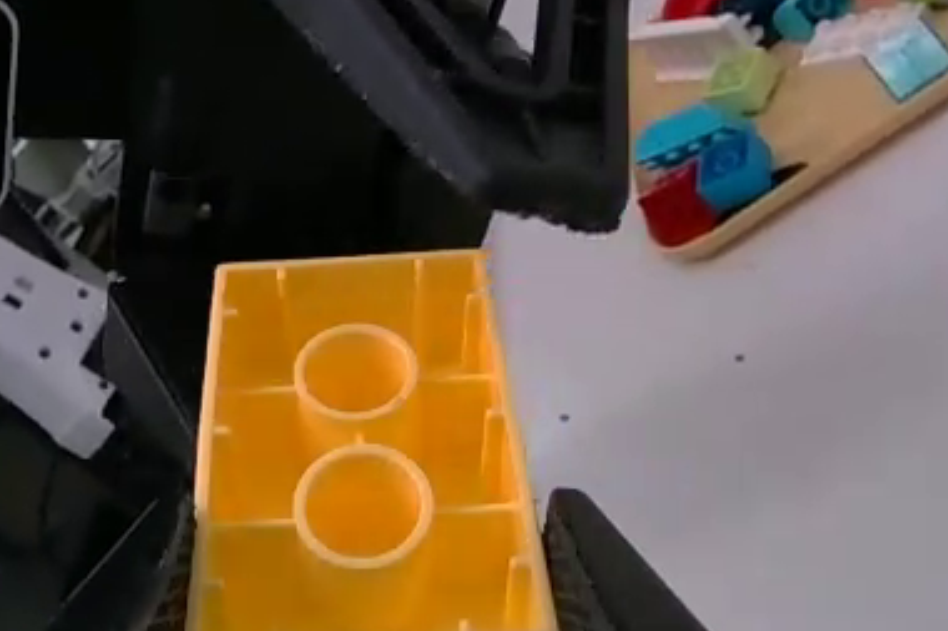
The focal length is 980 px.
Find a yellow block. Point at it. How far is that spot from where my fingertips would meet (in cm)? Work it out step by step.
Where the fingertips would meet: at (376, 549), depth ≈ 9.5 cm
Yellow block: at (335, 452), depth ≈ 9.5 cm
Forward = object depth - fingertip depth = 9.5 - 9.5 = 0.0 cm
Right of the fingertips ≈ -0.4 cm
Down from the fingertips ≈ -0.9 cm
Distance = sqrt(forward^2 + right^2 + down^2) = sqrt(0.0^2 + (-0.4)^2 + (-0.9)^2) = 1.0 cm
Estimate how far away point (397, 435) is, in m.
0.101
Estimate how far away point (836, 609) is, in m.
0.341
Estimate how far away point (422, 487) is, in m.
0.091
